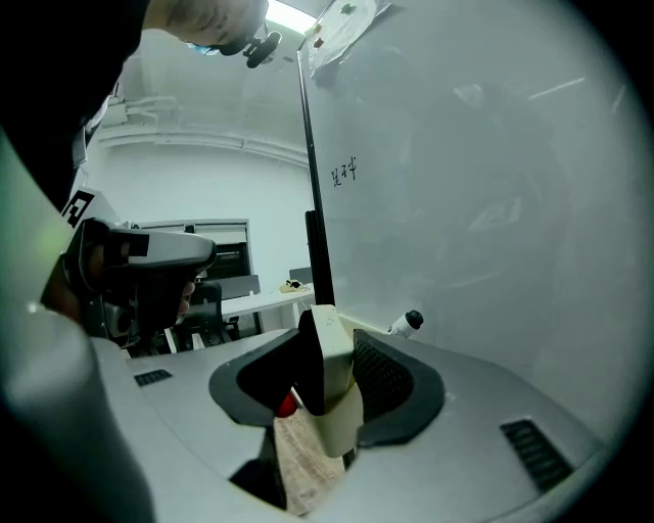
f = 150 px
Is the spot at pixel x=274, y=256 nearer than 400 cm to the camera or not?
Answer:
Yes
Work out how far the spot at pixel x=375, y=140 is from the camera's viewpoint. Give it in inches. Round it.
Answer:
~5 in
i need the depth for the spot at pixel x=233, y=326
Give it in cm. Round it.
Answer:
~132 cm
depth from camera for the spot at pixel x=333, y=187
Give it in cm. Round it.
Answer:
~20 cm
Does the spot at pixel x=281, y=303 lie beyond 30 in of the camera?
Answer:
Yes
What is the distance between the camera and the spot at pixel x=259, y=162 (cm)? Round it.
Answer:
~214 cm
